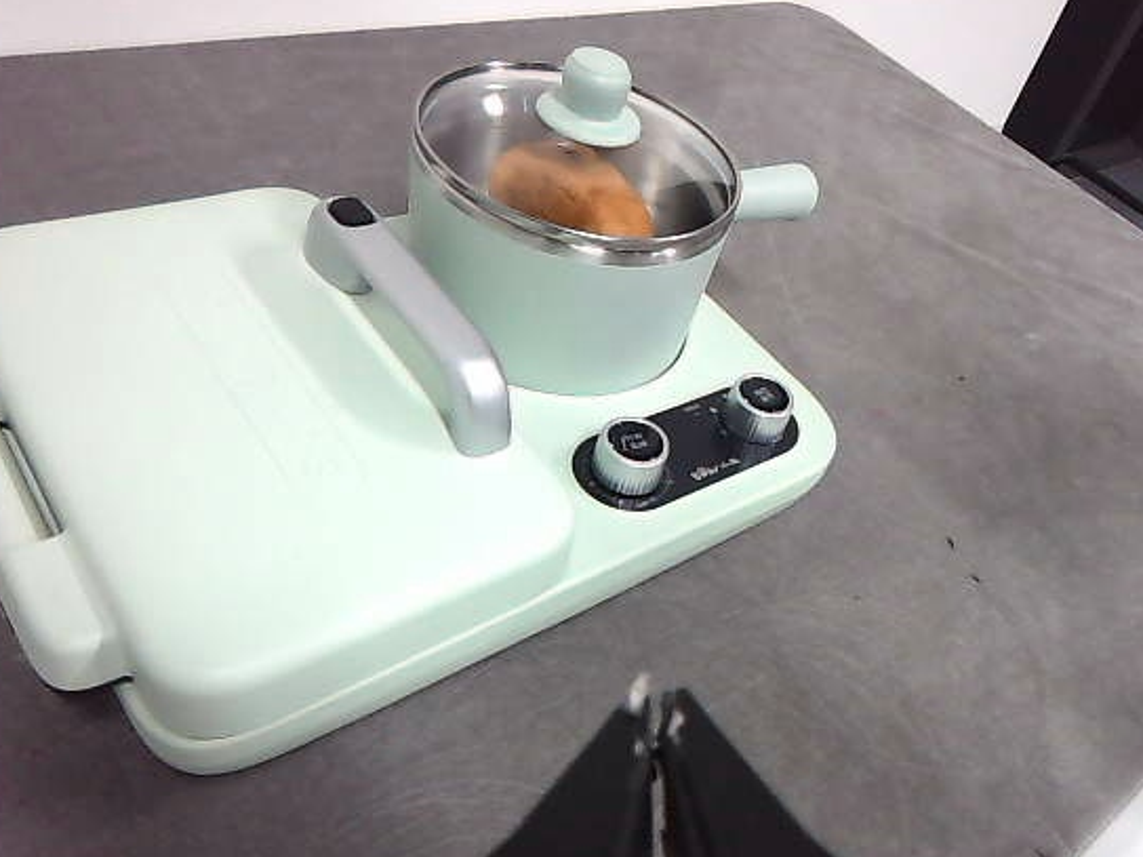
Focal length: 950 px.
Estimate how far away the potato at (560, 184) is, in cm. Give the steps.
Physical size ~ 7.7 cm
Opposite edges: (493, 167), (648, 206)
Size in the image = sqrt((648 - 493)**2 + (206 - 167)**2) = 160 px
Distance from the camera = focal length * physical size / size in the image = 950 * 7.7 / 160 = 45.7 cm
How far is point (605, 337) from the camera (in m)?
0.45
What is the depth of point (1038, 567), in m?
0.56
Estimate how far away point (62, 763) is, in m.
0.35
